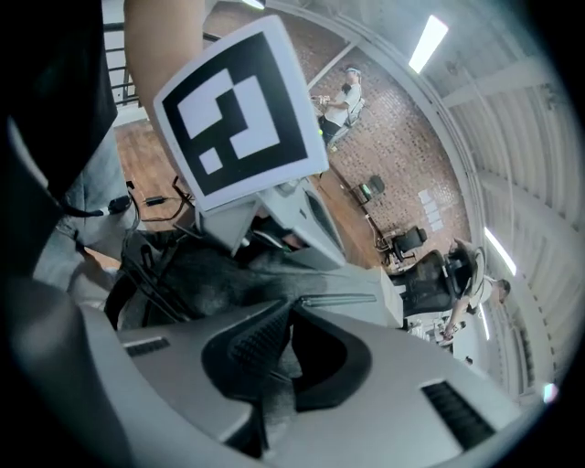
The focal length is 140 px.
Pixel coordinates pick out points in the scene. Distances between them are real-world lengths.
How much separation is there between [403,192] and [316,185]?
2059mm

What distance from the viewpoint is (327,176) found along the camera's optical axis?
8.672ft

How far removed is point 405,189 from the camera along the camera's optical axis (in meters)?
2.442

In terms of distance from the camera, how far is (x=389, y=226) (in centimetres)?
303.2

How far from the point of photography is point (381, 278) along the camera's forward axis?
0.371m

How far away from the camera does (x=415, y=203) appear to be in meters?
2.461

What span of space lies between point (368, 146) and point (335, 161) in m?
0.789

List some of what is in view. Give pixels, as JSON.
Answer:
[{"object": "zipper track", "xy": [340, 297]}]

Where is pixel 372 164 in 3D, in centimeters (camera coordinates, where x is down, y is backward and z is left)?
(-147.8, -254.7, -171.9)

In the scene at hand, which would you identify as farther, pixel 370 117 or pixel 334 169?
pixel 334 169

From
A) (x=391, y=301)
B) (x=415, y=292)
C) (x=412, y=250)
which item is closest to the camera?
(x=391, y=301)

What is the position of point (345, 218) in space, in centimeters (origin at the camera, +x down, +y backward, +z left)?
(-28.6, -242.3, -97.9)

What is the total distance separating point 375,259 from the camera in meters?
2.563

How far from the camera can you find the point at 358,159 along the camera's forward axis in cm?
262.9

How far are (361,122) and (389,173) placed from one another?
1.219 meters

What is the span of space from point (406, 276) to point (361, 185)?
2.233 m

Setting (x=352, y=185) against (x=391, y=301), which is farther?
(x=352, y=185)

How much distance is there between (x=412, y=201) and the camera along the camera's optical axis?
8.111 feet
